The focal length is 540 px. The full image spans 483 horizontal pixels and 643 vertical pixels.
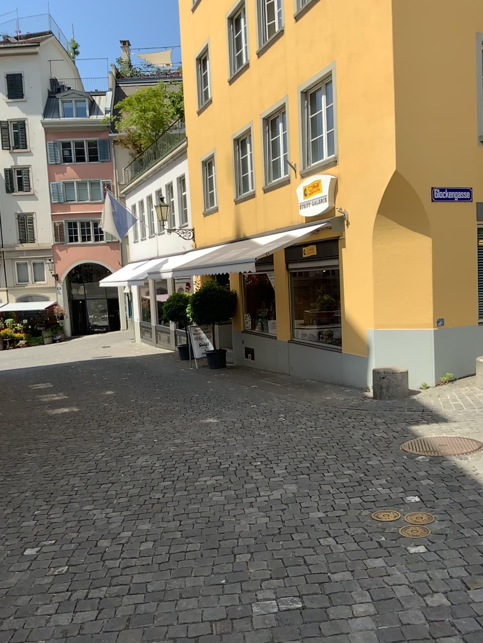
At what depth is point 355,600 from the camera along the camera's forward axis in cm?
254

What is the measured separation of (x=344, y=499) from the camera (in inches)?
151

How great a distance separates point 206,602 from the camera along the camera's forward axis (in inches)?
104

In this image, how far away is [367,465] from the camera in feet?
15.0

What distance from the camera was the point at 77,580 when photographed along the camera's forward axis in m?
3.00

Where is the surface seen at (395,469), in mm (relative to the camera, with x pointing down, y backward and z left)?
(1232, -4395, -1250)

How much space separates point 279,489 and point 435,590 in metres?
1.71

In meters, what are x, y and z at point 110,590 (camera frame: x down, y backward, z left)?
(1.45, -2.86, 0.70)

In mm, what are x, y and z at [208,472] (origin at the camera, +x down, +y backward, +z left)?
(1346, -4723, 297)

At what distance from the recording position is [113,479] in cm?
476

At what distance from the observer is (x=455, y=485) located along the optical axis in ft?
13.1

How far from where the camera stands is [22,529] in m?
3.78

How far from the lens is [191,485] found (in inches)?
175

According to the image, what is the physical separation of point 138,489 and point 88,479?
0.64 metres
